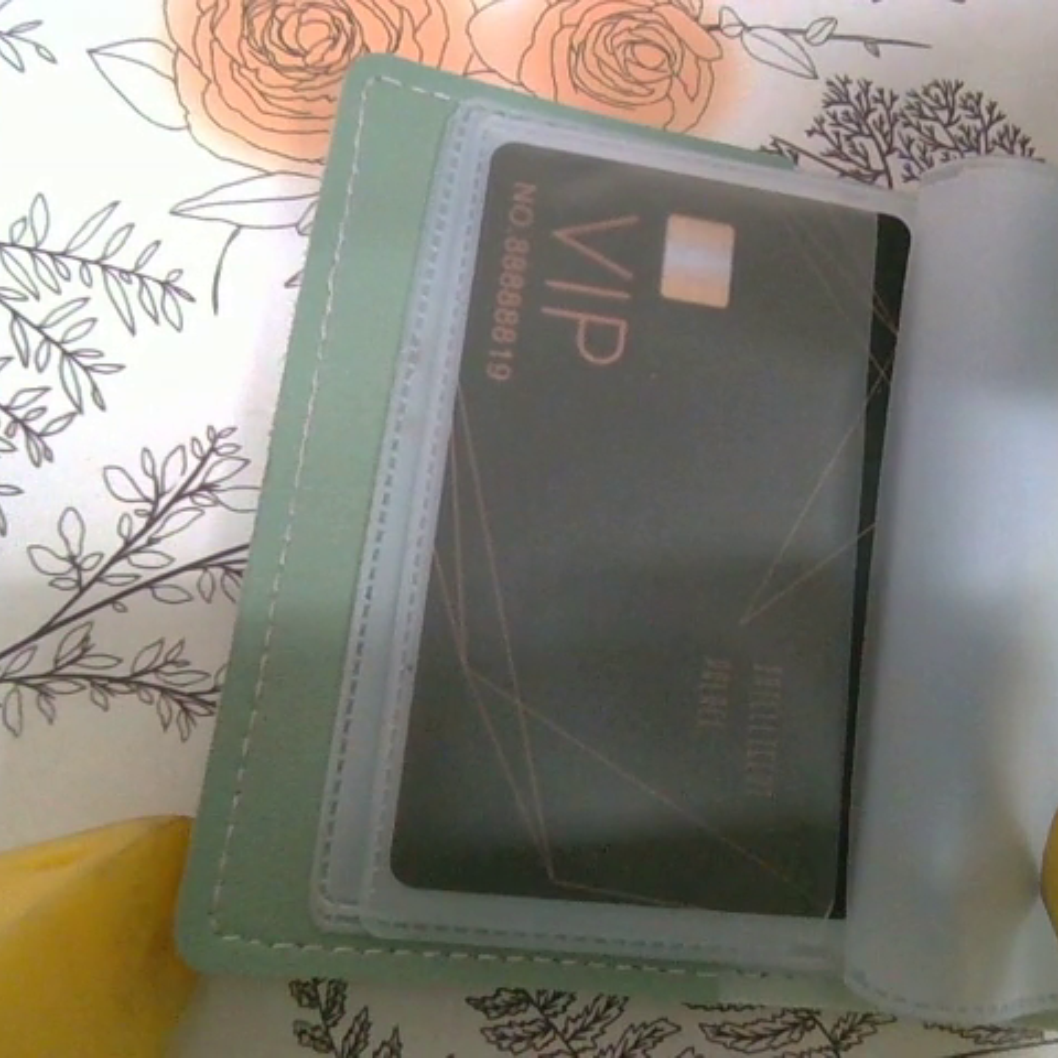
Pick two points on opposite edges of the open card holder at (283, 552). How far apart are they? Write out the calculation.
Physical span ≈ 10.0 cm
Edge pixels: (722, 1001), (852, 178)
Span in the image = √((852 - 722)² + (1001 - 178)²) = 833 px
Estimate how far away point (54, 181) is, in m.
0.107
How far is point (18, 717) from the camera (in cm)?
9.5
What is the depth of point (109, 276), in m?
0.105
